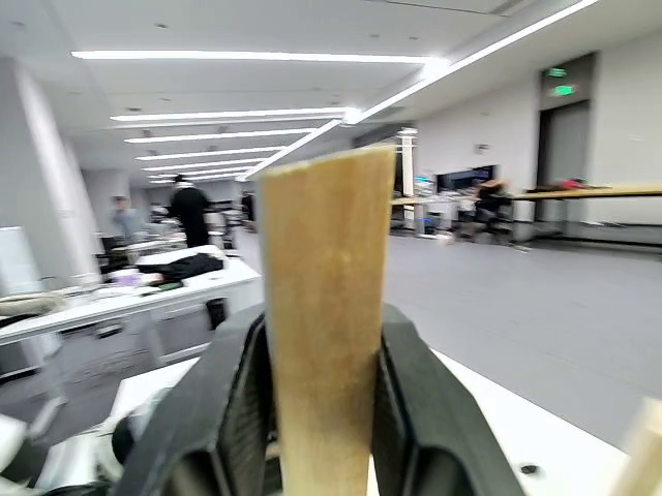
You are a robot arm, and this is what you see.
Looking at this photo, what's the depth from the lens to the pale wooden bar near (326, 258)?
Approximately 60 mm.
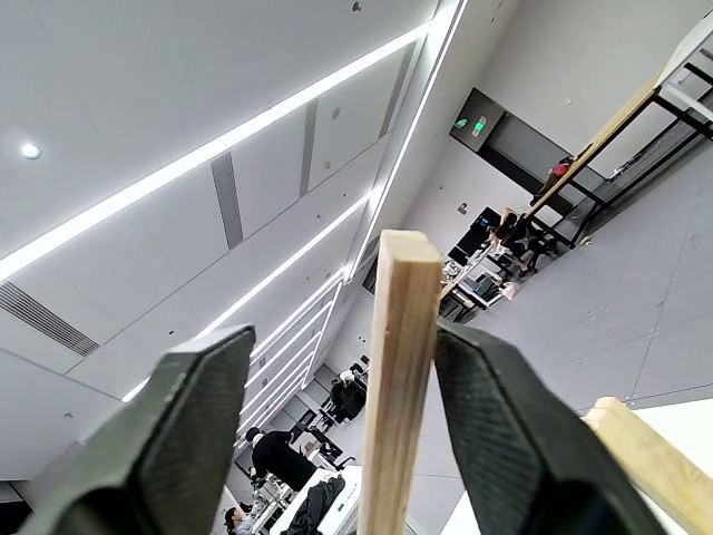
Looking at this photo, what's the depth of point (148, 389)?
Approximately 66 mm.
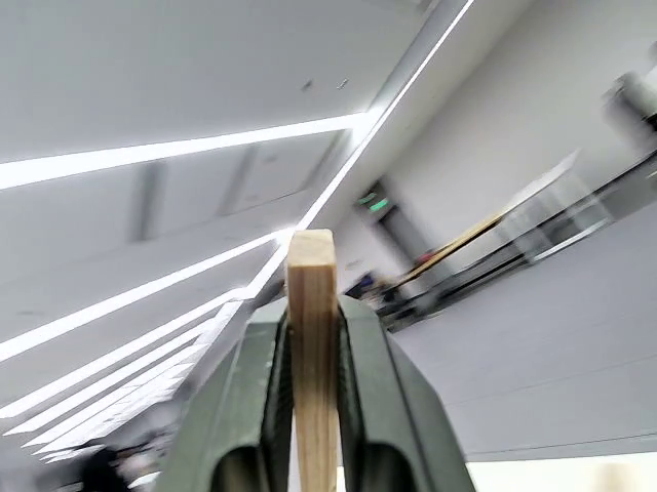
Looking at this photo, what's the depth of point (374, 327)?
Approximately 78 mm.
